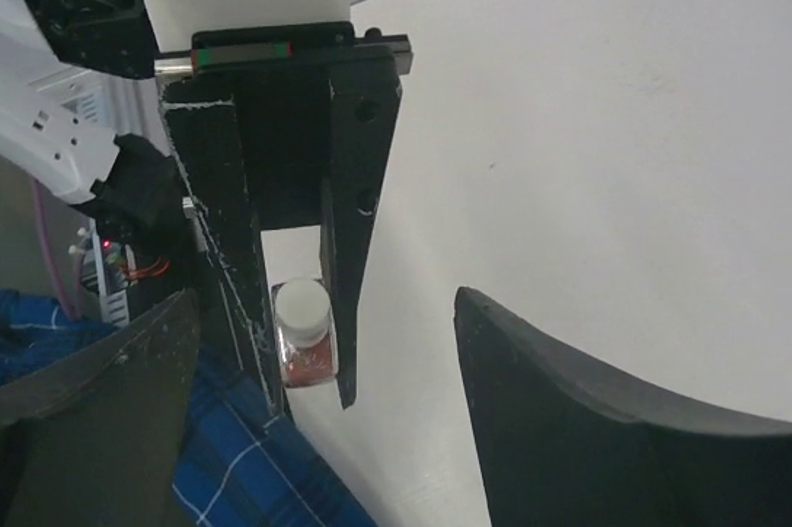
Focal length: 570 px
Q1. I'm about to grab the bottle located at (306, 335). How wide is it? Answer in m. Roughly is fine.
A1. 0.02 m.

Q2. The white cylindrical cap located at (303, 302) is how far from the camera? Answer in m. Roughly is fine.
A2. 0.16 m.

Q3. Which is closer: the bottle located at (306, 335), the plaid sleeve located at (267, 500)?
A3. The bottle.

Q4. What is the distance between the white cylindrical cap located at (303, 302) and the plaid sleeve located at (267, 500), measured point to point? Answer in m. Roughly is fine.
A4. 0.33 m.

